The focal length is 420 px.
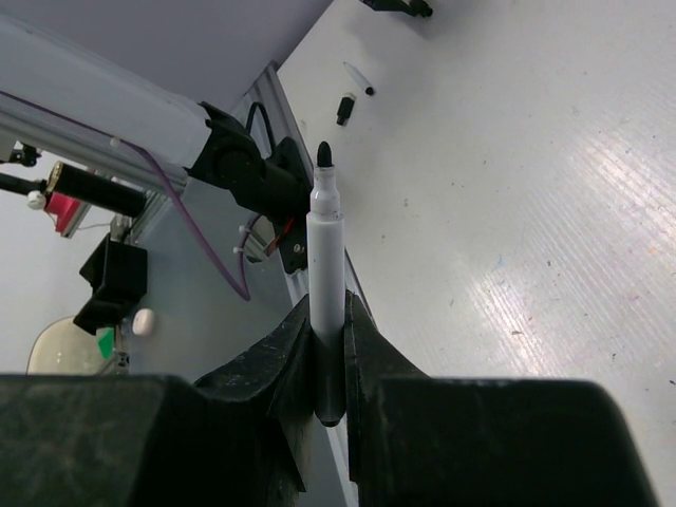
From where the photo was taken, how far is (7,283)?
2.140 m

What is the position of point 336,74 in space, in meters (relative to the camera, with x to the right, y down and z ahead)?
(-0.013, -0.237, 0.552)

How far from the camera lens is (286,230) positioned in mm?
504

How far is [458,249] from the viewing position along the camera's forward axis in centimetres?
35.4

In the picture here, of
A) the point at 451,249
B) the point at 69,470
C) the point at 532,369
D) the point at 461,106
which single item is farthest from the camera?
the point at 461,106

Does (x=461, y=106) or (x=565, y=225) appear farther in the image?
(x=461, y=106)

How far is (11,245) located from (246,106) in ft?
7.502

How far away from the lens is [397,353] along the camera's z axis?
0.304ft

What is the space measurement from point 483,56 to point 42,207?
1308 millimetres

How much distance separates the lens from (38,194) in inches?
46.85

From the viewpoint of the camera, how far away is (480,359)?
315 mm

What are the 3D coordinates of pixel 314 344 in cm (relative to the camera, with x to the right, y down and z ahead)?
(-0.9, 2.5, 11.3)

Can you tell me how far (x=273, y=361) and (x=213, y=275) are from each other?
566 millimetres

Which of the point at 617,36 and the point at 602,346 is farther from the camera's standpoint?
the point at 617,36

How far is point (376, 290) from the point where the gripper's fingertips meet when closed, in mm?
257

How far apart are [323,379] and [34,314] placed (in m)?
2.600

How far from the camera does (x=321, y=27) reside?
61.3cm

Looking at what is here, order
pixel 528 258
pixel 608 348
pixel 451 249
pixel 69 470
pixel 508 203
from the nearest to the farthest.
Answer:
pixel 69 470 → pixel 608 348 → pixel 528 258 → pixel 508 203 → pixel 451 249

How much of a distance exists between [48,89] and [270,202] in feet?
0.741

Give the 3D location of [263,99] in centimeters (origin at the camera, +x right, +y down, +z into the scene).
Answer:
(-13.4, -24.5, 66.8)

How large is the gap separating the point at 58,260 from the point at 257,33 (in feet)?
7.629

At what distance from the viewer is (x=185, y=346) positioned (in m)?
0.624

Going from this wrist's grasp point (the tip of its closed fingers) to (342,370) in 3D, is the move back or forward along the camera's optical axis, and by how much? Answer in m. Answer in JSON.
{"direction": "back", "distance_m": 0.034}

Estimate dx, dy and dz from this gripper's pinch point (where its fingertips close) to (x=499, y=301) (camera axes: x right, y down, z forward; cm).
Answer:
(12.3, 2.0, 16.9)

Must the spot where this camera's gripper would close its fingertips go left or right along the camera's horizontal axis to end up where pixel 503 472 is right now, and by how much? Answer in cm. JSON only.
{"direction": "right", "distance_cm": 1.7}

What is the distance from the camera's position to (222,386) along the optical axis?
72mm
